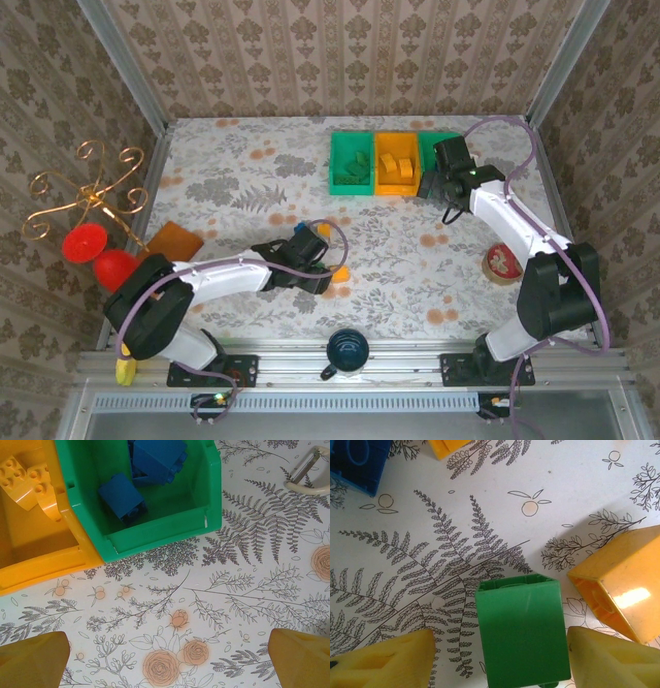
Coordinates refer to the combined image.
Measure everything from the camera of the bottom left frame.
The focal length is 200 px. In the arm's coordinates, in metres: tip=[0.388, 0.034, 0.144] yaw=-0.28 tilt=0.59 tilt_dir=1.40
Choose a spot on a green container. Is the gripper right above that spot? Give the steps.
Green container: pixel (154, 528)
Spot straight below the gripper: (176, 613)
Error right in the image ≈ -0.017 m
Error up in the image ≈ 0.081 m
Image right, in the arm's axes = (cos(yaw), sin(yaw)) = (cos(-0.28), sin(-0.28)) = (0.961, -0.276)
Image up, in the arm's axes = (-sin(yaw), cos(yaw)) = (0.276, 0.961)
Move = error right × image right + error up × image up = -0.017 × (0.961, -0.276) + 0.081 × (0.276, 0.961) = (0.006, 0.083) m
Target = tip + move = (0.388, 0.034) + (0.006, 0.083) = (0.394, 0.117) m
Distance to move = √(0.006² + 0.083²) = 0.083 m
Lined up (within 0.02 m)? 0.083 ≥ 0.02, so no
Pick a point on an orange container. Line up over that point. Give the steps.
Orange container: pixel (40, 558)
Spot straight below the gripper: (176, 613)
Error right in the image ≈ -0.123 m
Error up in the image ≈ 0.056 m
Image right, in the arm's axes = (cos(yaw), sin(yaw)) = (cos(-0.28), sin(-0.28)) = (0.961, -0.276)
Image up, in the arm's axes = (-sin(yaw), cos(yaw)) = (0.276, 0.961)
Move = error right × image right + error up × image up = -0.123 × (0.961, -0.276) + 0.056 × (0.276, 0.961) = (-0.103, 0.088) m
Target = tip + move = (0.388, 0.034) + (-0.103, 0.088) = (0.285, 0.122) m
Distance to move = √((-0.103)² + 0.088²) = 0.135 m
Lined up before the move (within 0.02 m)? 0.135 ≥ 0.02, so no
